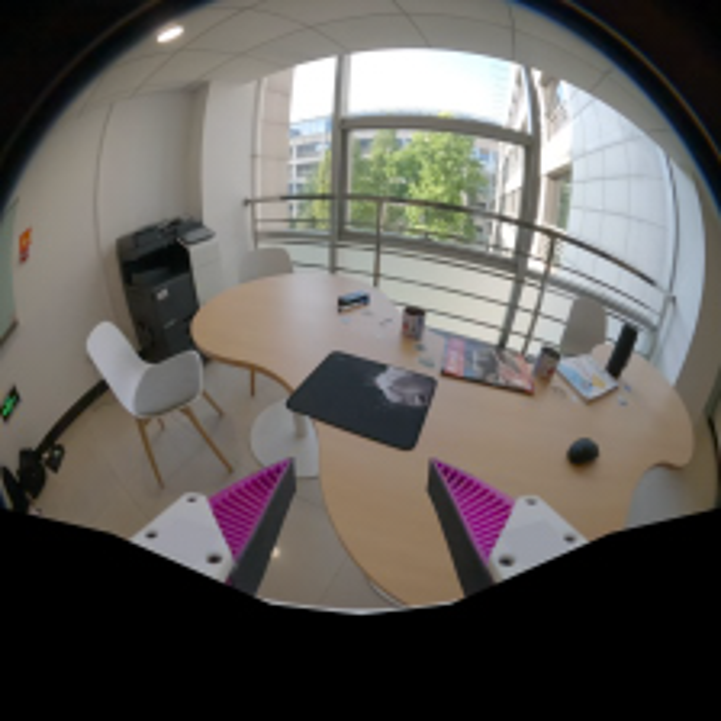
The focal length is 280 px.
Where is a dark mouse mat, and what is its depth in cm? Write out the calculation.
Position in the image: (349, 400)
Edge pixels: (306, 376), (425, 416)
Size in the image = √((425 - 306)² + (416 - 376)²) = 126 px
Actual size ≈ 30.1 cm
Distance = focal length · actual size / size in the image = 280 · 30.1 / 126 = 66.9 cm
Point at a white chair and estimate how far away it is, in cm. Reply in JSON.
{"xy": [149, 378], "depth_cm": 109.8}
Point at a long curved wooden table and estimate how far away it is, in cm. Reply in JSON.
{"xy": [497, 439], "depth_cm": 53.9}
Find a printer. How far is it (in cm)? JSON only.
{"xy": [156, 278], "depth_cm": 148.5}
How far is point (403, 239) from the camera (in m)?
2.037
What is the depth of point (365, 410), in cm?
60.7
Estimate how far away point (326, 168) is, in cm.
199.7
